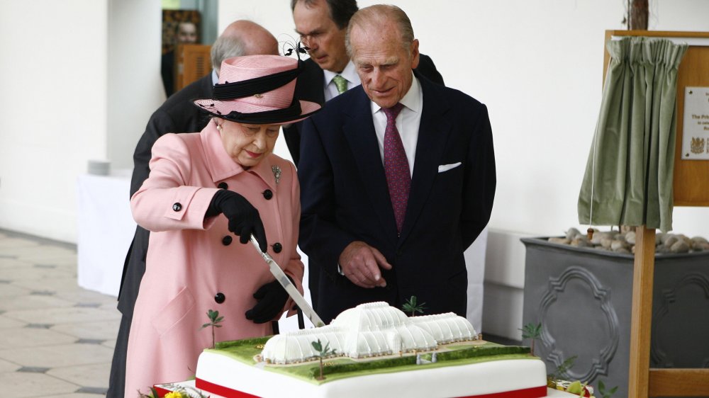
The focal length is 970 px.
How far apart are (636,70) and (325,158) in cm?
139

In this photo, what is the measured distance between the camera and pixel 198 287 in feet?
7.57

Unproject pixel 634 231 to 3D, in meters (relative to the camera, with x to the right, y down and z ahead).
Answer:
(1.46, 0.17, 5.07)

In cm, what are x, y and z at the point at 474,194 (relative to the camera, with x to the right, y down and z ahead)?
(38, -1, 307)

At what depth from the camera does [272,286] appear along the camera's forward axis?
7.70 ft

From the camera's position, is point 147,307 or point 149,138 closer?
point 147,307

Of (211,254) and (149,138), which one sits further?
(149,138)

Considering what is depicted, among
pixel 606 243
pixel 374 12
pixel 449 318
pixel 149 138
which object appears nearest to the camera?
pixel 449 318

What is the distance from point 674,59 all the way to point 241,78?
6.57 ft

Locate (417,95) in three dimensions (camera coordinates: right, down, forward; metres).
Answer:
(0.20, -0.32, 3.03)

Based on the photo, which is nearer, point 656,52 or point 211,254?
point 211,254

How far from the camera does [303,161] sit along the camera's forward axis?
3021mm

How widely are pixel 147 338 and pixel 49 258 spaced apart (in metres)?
8.16

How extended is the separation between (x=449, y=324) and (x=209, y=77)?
1804mm

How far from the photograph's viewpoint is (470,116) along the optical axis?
3066 millimetres

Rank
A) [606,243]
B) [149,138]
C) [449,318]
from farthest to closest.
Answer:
[606,243], [149,138], [449,318]

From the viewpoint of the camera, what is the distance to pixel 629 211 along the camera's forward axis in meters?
3.74

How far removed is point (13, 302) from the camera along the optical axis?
24.8 feet

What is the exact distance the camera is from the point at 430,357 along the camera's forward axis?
1802 millimetres

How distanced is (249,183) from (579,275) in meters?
3.01

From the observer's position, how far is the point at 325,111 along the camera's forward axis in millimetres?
3066

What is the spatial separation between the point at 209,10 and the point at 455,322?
540 inches

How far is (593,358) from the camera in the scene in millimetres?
4941
